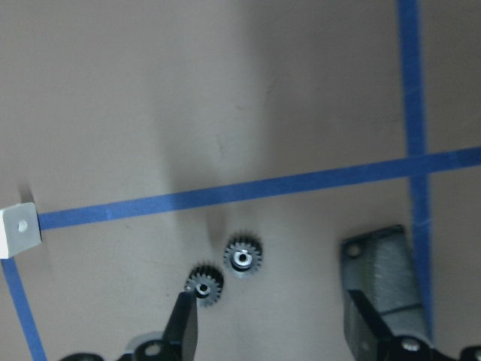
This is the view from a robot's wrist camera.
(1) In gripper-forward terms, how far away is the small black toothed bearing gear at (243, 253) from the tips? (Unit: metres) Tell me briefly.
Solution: Approximately 0.038 m.
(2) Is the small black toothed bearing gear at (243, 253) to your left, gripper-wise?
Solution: Yep.
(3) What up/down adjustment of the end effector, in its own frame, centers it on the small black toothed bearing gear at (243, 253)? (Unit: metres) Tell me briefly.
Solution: Moving 0.013 m up aligns it.
